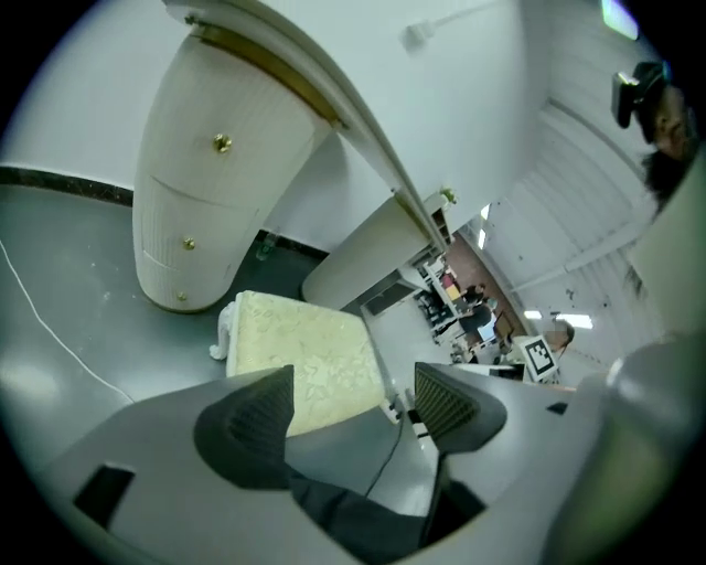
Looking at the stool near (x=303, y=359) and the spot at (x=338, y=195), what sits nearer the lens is the stool near (x=303, y=359).
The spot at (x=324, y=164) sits 72 cm from the camera.
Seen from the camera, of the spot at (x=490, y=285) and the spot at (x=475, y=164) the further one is the spot at (x=490, y=285).
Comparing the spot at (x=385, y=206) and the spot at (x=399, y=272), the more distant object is the spot at (x=399, y=272).
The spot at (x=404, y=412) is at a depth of 95 cm.
